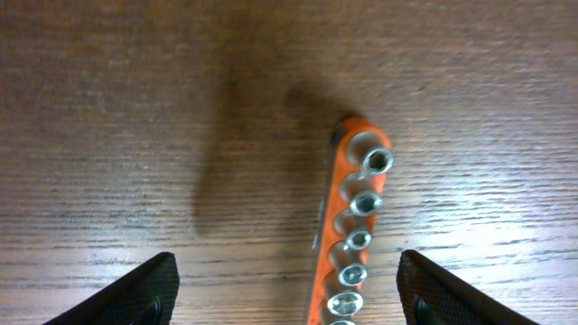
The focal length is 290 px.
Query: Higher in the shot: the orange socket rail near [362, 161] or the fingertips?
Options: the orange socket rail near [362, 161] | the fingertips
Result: the orange socket rail near [362, 161]
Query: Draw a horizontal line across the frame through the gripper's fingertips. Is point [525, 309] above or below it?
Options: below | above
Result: below
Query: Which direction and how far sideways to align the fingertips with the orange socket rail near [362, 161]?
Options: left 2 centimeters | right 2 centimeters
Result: right 2 centimeters
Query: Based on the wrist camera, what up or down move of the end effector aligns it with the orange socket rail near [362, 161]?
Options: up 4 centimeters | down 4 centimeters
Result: up 4 centimeters
